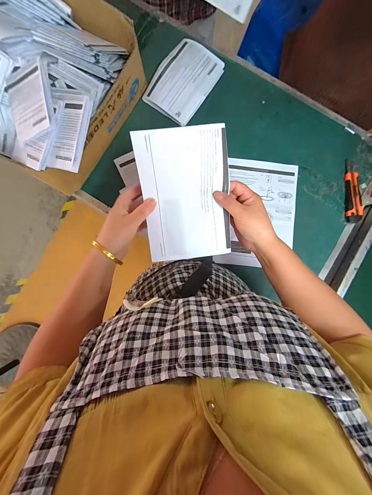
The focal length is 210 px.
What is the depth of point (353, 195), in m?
0.584
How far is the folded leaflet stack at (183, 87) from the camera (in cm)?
60.6
